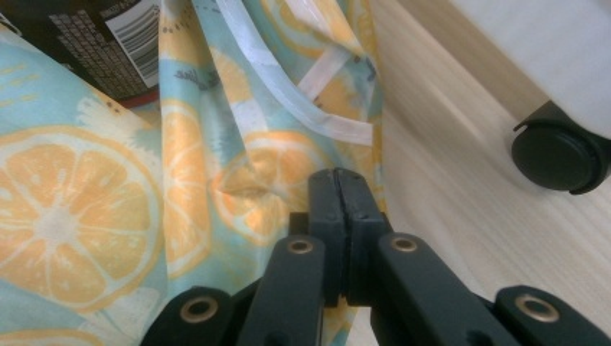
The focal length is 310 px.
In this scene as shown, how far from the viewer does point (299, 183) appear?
10.8 cm

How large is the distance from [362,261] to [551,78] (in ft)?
0.283

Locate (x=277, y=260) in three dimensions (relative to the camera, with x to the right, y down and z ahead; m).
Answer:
(-0.006, 0.019, 0.067)

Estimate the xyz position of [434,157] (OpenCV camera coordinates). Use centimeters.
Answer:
(6.0, -0.7, 14.6)

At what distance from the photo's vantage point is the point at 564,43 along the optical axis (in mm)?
92

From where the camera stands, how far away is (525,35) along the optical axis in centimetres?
9.9

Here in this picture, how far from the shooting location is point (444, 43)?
6.55 inches

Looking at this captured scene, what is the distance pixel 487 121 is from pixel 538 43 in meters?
0.063

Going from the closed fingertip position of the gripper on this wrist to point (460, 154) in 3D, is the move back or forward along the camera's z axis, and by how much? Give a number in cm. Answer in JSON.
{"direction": "forward", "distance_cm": 3.6}

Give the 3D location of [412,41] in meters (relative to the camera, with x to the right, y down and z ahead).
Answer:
(0.057, -0.069, 0.164)

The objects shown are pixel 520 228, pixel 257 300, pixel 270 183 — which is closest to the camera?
pixel 257 300

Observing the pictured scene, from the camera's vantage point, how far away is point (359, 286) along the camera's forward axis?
0.081m

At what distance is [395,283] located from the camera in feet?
0.206

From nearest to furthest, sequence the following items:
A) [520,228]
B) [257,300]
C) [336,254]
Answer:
1. [257,300]
2. [336,254]
3. [520,228]

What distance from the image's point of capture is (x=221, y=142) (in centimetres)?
12.0

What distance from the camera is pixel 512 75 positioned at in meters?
0.167

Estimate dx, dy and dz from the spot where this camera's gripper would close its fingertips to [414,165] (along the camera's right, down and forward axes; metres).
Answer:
(0.041, -0.010, 0.031)

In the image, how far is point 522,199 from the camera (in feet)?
0.478

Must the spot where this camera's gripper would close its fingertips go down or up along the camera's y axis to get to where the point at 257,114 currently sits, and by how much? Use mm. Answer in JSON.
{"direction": "up", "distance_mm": 26}

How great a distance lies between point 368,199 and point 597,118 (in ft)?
0.257

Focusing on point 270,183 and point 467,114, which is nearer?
point 270,183

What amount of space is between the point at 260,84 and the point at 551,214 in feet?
0.476

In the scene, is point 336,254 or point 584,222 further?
point 584,222

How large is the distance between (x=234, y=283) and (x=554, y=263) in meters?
0.139

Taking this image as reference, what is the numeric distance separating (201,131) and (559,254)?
16.4 centimetres

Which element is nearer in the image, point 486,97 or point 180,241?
point 180,241

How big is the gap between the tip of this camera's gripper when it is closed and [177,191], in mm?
56
